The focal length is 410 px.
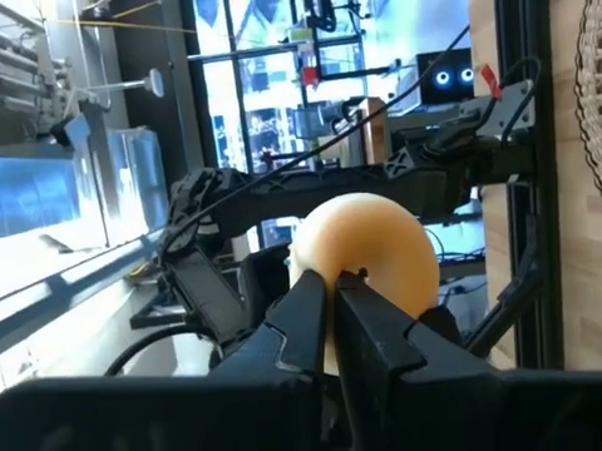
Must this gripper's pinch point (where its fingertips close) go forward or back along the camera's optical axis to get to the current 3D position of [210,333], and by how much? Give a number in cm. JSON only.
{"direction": "forward", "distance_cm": 21.6}

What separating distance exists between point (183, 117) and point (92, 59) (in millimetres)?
984

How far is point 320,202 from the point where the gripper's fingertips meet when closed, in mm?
351

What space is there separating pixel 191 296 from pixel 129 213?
142.14 inches

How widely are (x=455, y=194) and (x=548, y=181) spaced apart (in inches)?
4.14

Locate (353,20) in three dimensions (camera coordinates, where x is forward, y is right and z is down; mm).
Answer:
(3941, 507, -2000)

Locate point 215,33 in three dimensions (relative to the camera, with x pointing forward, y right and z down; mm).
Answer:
(4079, -870, -1950)

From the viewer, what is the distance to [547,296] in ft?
1.555

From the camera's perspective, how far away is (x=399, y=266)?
111mm

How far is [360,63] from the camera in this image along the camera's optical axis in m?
3.993

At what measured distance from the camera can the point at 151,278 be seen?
4150 millimetres

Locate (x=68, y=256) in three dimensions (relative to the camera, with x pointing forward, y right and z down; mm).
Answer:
(3115, -1804, 238)

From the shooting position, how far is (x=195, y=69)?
414.1 cm

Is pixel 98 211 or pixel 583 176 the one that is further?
pixel 98 211

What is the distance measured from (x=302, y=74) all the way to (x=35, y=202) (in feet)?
8.698

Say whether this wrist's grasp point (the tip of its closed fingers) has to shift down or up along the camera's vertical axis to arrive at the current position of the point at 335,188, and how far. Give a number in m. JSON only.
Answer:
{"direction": "up", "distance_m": 0.059}

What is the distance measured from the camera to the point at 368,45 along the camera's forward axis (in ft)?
13.012

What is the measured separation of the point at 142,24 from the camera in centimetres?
407.5

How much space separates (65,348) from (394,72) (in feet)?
11.524

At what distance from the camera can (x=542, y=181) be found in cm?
45.1

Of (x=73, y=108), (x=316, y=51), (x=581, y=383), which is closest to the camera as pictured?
(x=581, y=383)

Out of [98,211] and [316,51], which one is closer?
[98,211]

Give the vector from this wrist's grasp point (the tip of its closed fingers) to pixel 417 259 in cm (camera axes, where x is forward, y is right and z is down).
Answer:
(0.3, 2.2, -0.8)

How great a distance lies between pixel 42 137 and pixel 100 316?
149.7 centimetres

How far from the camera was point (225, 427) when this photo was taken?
34mm

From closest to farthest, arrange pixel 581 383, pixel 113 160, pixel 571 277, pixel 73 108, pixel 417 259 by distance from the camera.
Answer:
1. pixel 581 383
2. pixel 417 259
3. pixel 571 277
4. pixel 73 108
5. pixel 113 160

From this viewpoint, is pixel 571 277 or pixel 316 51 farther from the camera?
pixel 316 51
